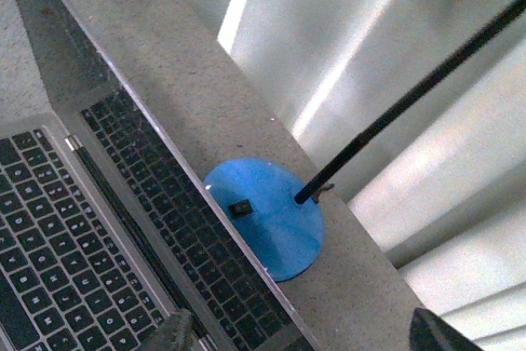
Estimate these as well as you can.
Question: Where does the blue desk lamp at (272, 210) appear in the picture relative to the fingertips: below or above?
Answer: above

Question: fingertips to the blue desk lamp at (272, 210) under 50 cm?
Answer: yes

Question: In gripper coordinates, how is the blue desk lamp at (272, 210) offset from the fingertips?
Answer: right 0.4 cm, down 13.3 cm and forward 30.7 cm

